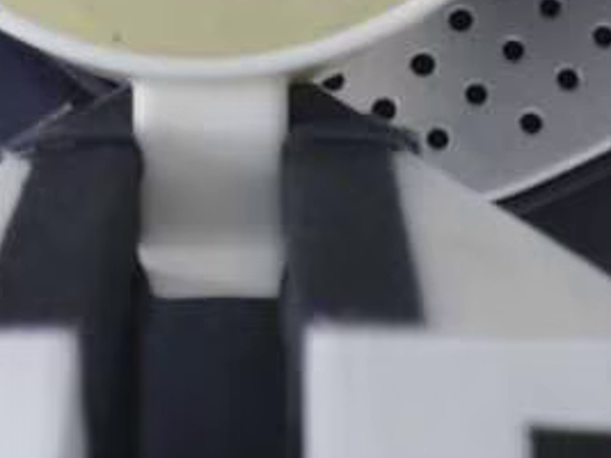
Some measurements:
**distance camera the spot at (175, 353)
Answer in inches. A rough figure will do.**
around 10 in

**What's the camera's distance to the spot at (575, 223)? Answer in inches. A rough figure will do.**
around 10 in

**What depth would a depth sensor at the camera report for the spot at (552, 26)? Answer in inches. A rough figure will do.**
around 9 in

